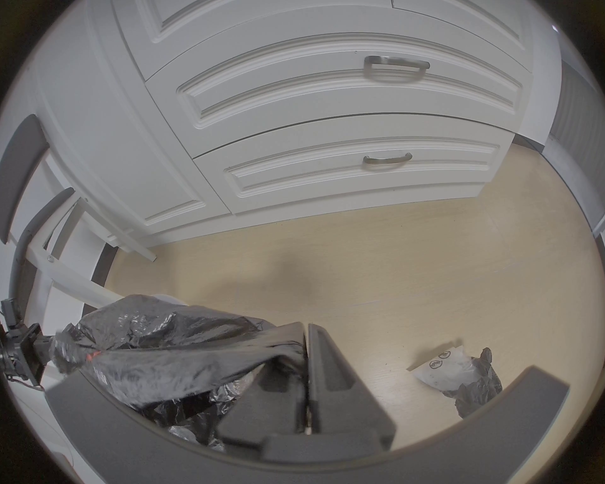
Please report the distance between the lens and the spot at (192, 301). 0.401m
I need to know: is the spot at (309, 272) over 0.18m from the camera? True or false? true
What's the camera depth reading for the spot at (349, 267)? 0.368m
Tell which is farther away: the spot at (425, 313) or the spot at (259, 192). the spot at (259, 192)
